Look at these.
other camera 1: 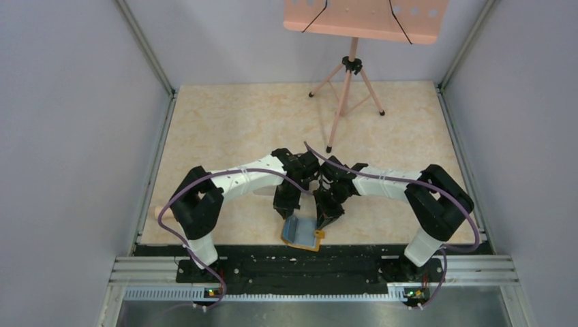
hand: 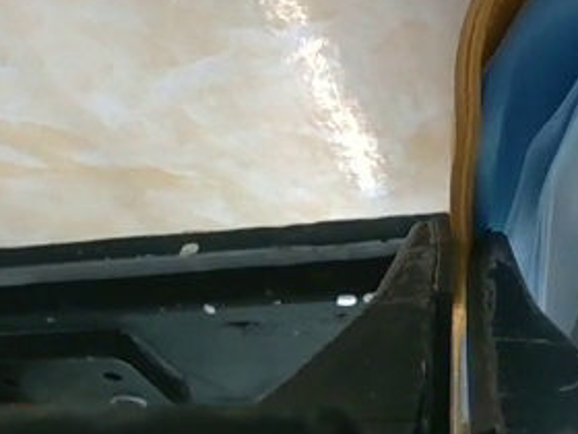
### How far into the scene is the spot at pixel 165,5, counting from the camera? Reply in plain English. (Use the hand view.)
I'd say 7.3in.

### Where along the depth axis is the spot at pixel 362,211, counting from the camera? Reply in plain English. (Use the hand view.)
It's 9.4in away.

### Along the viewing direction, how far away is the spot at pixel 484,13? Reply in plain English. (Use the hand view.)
Its depth is about 5.4in.

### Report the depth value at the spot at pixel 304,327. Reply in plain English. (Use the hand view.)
Estimated at 11.7in.

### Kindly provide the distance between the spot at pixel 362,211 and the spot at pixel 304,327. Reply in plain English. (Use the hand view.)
Best guess: 2.8in.

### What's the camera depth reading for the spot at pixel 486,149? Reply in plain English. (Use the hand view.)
5.2in.

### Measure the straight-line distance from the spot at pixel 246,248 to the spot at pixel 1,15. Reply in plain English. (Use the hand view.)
Approximately 4.2in.

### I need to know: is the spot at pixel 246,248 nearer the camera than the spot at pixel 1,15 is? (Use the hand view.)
nope

